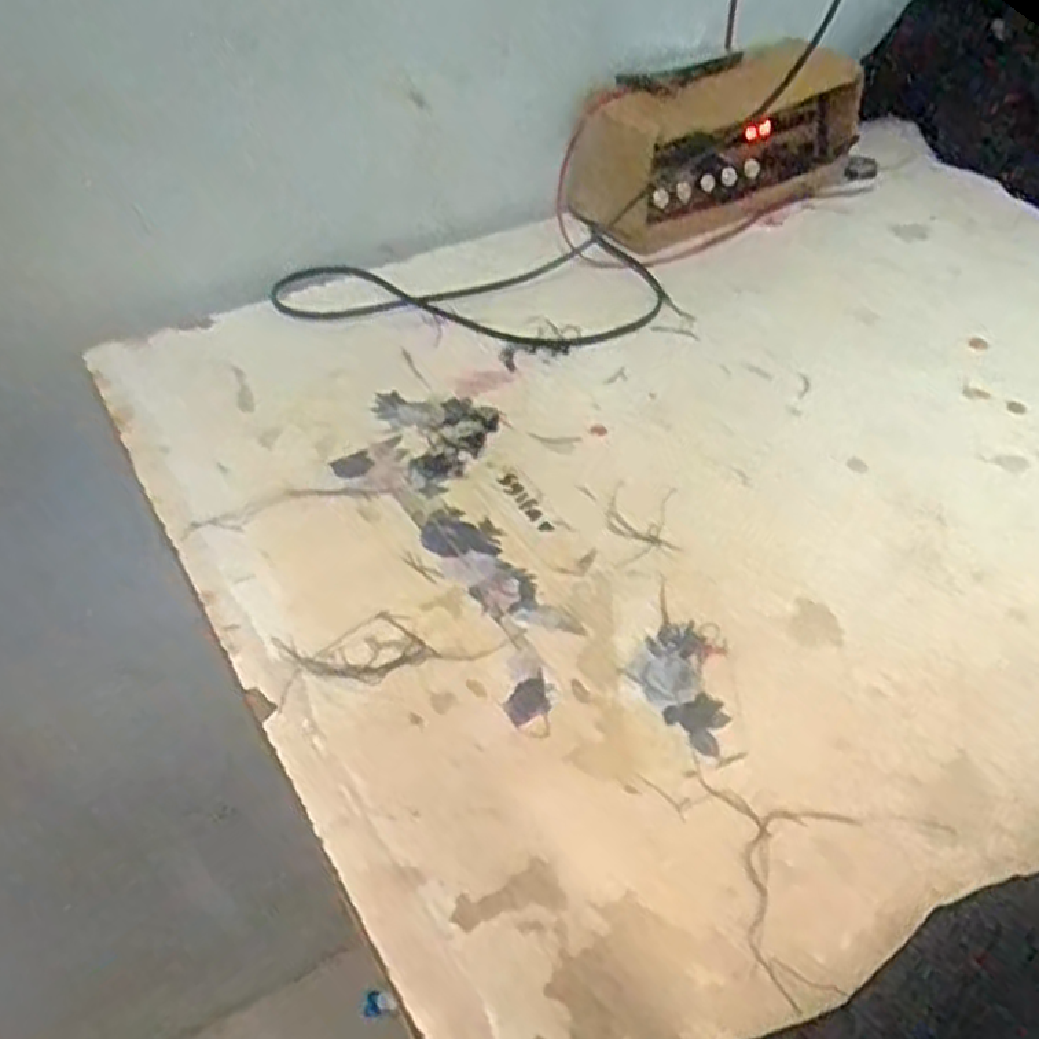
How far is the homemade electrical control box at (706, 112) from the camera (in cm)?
66.3
